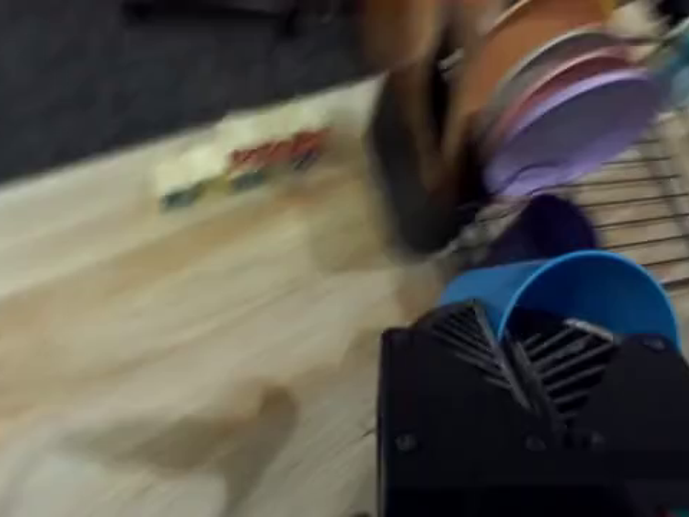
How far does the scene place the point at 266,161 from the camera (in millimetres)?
470

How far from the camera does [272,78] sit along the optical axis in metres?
1.59

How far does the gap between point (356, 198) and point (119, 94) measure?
116.9cm

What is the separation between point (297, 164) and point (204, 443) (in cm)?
25.7

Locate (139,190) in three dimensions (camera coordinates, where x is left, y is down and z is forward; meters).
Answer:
(0.173, -0.058, 0.454)

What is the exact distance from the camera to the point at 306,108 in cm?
45.3

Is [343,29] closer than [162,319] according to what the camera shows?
No

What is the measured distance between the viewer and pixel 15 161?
1286 millimetres

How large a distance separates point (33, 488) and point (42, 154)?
1.16 meters

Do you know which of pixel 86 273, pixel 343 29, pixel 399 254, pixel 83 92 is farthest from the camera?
pixel 343 29

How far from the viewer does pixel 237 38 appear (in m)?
1.61

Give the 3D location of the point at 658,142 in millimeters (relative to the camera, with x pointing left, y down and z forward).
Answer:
(-406, -150, 661)

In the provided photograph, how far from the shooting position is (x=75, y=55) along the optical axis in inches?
56.63

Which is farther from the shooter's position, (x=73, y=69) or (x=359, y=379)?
(x=73, y=69)

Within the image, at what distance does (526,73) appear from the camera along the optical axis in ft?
1.49

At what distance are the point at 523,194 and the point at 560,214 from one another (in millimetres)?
133

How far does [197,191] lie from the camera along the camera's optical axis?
465mm
